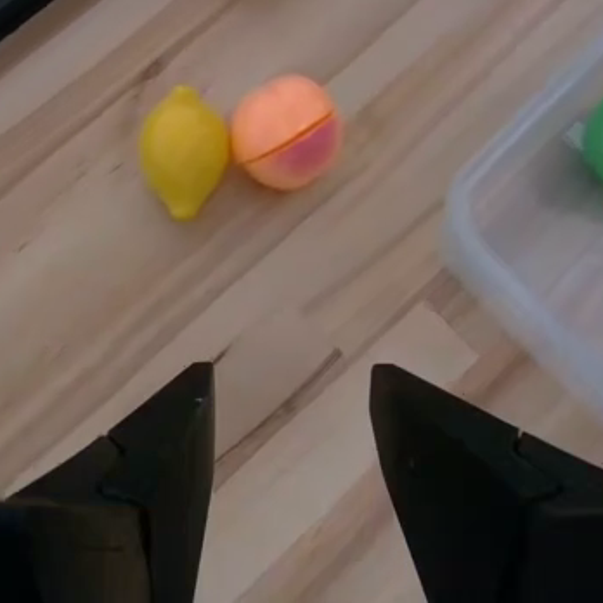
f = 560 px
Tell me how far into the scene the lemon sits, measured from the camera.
Around 255 mm.
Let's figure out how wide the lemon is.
Around 46 mm.
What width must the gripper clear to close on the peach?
Around 52 mm.
